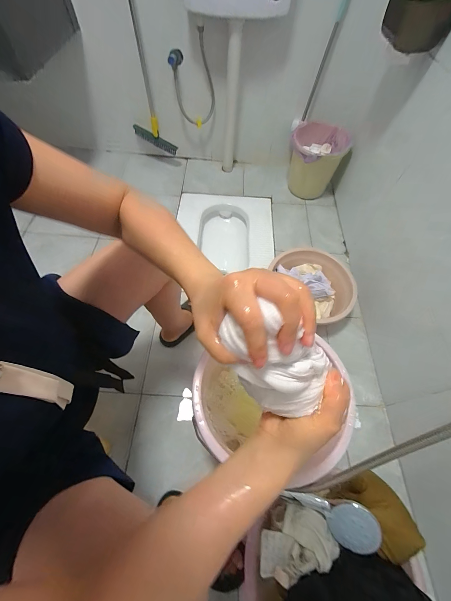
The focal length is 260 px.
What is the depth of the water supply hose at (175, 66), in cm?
105.9
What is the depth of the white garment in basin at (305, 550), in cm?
51.2
